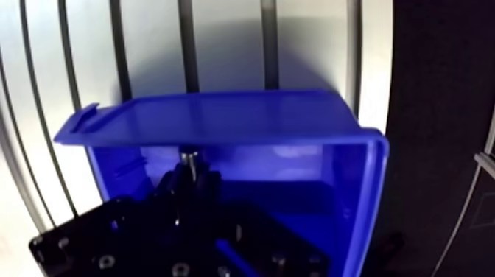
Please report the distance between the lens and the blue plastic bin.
7.2in.

